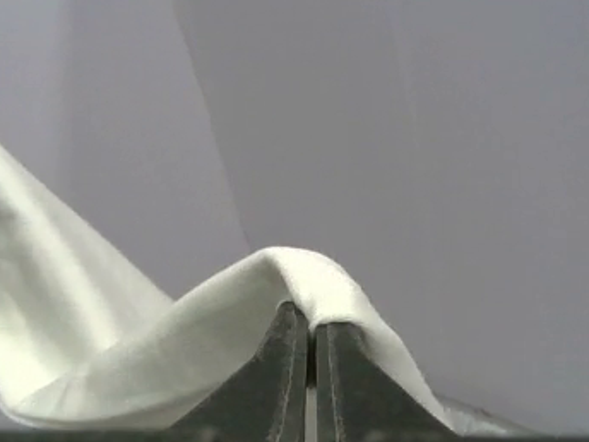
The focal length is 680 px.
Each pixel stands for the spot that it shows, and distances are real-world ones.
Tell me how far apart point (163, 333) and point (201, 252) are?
2.950ft

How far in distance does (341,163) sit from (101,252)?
0.571m

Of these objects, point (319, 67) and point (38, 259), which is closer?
point (38, 259)

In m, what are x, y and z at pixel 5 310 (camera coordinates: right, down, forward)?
(-0.145, 0.045, 0.343)

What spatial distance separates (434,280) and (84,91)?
52.9cm

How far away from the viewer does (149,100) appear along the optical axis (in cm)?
98.5

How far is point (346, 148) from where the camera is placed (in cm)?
88.2

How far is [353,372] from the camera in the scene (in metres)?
0.101

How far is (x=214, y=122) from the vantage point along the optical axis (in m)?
1.061

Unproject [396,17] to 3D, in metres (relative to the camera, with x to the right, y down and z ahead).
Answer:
(0.112, -0.222, 0.735)

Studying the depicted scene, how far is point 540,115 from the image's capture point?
66.6cm

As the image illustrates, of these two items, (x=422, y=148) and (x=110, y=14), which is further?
(x=110, y=14)

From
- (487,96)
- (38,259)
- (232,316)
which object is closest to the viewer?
(232,316)

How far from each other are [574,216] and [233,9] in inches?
20.40

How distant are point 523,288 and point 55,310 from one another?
590mm

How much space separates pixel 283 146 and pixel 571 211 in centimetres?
42.5

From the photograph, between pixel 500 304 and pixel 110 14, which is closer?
pixel 500 304

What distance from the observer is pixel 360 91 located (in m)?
0.823

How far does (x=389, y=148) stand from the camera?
83.0 centimetres

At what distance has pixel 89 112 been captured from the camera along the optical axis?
92.6 centimetres

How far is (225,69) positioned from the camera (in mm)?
984

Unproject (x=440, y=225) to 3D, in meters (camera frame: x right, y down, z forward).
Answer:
(0.181, 0.005, 0.827)

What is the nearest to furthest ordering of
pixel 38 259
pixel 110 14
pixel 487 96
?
1. pixel 38 259
2. pixel 487 96
3. pixel 110 14
